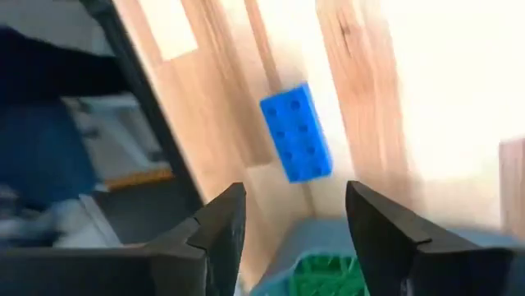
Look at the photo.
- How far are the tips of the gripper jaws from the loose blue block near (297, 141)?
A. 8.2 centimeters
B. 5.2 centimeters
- A
